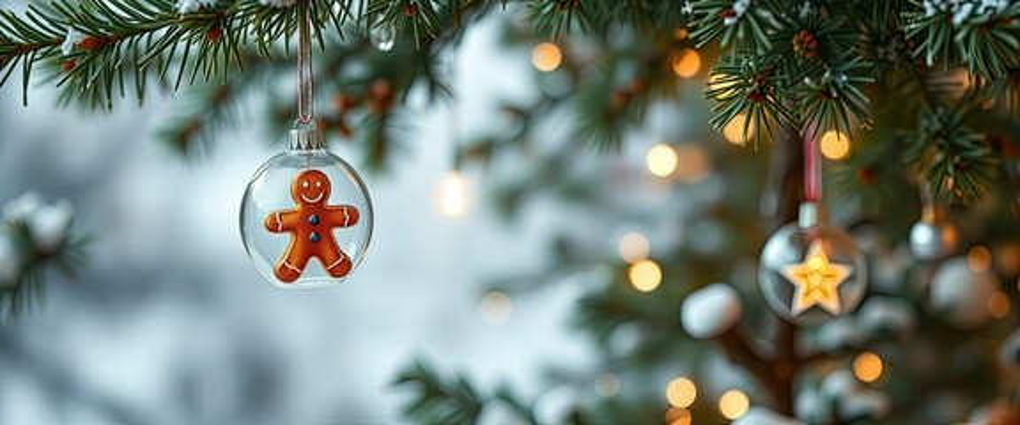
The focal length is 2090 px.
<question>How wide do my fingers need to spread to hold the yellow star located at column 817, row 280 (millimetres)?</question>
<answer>approx. 46 mm</answer>
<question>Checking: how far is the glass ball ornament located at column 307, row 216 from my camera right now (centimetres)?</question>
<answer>approx. 130.9 cm</answer>
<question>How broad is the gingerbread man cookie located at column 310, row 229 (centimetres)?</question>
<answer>approx. 5.6 cm</answer>
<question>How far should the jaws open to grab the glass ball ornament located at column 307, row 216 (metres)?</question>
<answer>approx. 0.083 m</answer>
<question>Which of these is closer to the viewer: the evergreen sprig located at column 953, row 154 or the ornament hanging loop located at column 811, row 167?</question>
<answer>the evergreen sprig</answer>
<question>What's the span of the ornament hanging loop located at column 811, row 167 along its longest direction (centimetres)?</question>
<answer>approx. 6.0 cm</answer>
